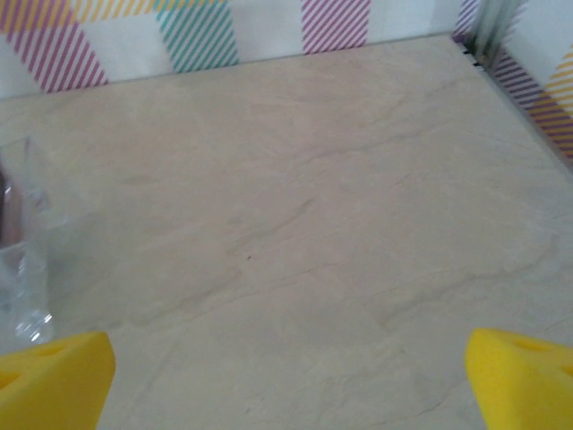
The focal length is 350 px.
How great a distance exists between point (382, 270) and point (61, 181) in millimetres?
334

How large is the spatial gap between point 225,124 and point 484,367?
1.198ft

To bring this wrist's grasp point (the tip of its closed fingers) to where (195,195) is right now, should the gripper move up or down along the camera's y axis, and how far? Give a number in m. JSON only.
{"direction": "up", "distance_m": 0.055}

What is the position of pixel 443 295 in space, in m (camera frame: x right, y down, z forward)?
(0.125, 0.061, 0.271)

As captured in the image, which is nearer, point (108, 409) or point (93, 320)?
point (108, 409)

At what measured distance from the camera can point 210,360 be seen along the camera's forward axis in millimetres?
254

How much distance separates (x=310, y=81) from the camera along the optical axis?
1.440 ft

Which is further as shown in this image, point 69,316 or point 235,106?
point 235,106

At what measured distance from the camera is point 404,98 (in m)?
0.41

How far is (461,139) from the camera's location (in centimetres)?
36.7

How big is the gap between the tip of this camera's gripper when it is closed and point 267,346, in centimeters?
17.5

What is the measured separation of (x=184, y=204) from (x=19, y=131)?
0.26 metres

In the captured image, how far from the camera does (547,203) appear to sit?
315 millimetres

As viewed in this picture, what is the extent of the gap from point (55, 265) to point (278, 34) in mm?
368

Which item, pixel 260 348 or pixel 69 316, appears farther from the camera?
pixel 69 316

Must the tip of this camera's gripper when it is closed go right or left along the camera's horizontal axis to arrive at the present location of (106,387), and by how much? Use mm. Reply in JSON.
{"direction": "left", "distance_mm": 48}

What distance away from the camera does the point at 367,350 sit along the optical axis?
25.1 centimetres

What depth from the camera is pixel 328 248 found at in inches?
11.85

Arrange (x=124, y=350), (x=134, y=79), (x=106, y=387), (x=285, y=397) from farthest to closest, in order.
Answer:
(x=134, y=79), (x=124, y=350), (x=285, y=397), (x=106, y=387)

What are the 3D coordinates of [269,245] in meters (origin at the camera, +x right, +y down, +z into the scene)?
(-0.011, 0.026, 0.306)

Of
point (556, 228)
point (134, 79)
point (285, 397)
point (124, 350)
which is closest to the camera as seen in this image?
point (285, 397)

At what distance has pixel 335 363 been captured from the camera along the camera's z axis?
24.8 centimetres

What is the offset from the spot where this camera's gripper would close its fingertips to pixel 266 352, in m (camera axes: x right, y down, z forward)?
(-0.013, 0.064, 0.162)

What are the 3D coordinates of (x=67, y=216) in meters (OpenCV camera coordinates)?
(-0.208, 0.000, 0.338)

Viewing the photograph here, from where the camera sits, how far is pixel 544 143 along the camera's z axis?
356mm

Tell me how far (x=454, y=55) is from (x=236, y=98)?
288 millimetres

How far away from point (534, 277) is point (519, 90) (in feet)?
1.00
